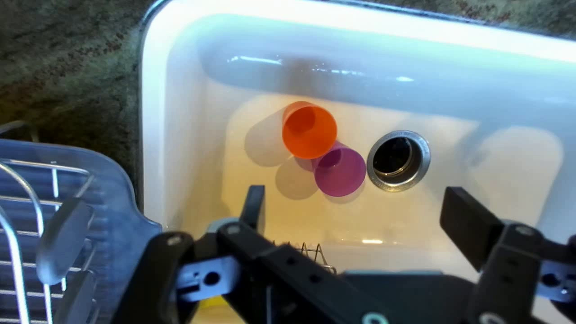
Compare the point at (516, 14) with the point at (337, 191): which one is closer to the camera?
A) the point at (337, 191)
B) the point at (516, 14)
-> B) the point at (516, 14)
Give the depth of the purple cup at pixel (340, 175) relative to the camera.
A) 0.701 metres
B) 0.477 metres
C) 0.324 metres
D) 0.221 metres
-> B) 0.477 metres
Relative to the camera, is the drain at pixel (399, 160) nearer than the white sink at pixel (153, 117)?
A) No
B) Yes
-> A) No
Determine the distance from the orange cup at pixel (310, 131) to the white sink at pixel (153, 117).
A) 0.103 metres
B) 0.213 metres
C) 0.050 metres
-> B) 0.213 metres
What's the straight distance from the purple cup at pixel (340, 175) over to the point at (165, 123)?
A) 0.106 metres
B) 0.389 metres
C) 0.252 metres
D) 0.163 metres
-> C) 0.252 metres
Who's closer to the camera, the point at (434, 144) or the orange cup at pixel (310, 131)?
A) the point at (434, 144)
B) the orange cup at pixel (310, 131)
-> B) the orange cup at pixel (310, 131)
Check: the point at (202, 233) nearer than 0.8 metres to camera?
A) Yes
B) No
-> A) Yes
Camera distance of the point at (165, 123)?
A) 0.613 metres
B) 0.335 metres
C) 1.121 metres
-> B) 0.335 metres
